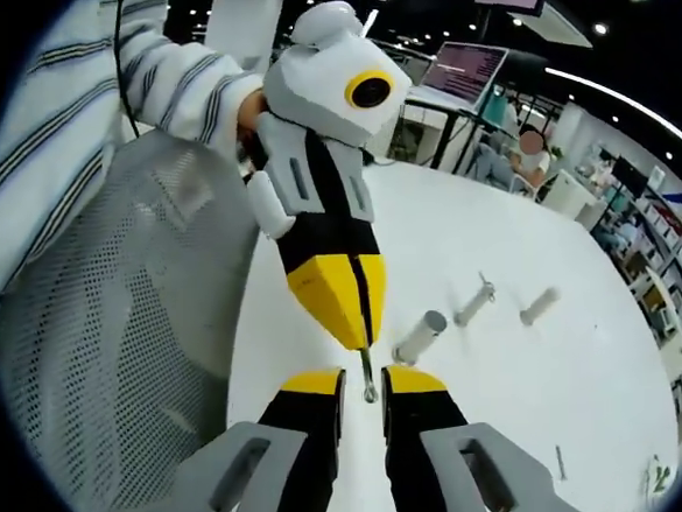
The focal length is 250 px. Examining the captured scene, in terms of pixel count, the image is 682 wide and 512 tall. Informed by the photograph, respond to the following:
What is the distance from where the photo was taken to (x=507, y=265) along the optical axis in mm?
343

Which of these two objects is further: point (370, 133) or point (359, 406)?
point (359, 406)

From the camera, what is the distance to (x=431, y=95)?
0.619 metres

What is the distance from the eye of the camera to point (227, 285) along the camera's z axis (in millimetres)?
235

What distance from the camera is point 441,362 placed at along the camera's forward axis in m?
0.210

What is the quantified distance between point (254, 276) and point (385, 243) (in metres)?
0.171

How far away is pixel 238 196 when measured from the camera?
0.894 feet

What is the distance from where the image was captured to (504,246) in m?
0.384

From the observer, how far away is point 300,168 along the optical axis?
11.9 centimetres

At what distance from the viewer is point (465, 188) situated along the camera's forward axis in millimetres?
538

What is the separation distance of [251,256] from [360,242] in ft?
0.625

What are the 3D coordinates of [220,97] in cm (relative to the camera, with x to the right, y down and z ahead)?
(-9.5, -12.3, 14.6)

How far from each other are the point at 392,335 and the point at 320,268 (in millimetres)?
153

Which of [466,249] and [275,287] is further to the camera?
[466,249]

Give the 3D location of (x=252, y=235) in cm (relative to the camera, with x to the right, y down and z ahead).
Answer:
(-11.0, -2.6, 29.2)

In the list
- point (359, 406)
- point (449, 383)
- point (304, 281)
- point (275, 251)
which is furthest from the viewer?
point (275, 251)

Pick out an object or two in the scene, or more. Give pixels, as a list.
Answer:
- cotter pin [371,386]

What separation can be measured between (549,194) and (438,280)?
3642 mm
